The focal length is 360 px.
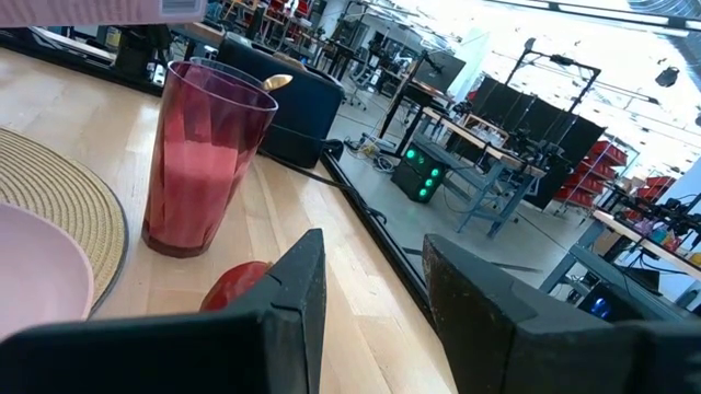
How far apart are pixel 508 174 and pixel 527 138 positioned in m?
0.401

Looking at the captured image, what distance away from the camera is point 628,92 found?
4.460 m

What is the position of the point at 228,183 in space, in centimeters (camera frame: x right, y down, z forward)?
(-10.2, -1.0, 30.6)

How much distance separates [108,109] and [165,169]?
33.5cm

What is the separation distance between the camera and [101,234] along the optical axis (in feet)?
1.001

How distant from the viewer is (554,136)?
412.7 centimetres

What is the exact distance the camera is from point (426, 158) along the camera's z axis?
143.12 inches

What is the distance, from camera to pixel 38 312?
216mm

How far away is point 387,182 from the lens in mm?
3850

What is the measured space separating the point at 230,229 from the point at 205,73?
0.172 meters

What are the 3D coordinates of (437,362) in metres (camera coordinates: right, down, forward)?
(0.091, 0.168, 0.354)

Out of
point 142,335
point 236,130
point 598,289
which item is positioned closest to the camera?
point 142,335

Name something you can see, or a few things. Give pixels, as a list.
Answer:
- pink glass (203, 164)

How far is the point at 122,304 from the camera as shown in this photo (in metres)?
0.260

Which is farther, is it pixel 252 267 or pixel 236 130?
pixel 236 130

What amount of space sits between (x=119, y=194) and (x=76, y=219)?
0.220ft

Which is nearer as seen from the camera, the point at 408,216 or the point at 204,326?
the point at 204,326

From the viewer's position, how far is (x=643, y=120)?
4437 millimetres
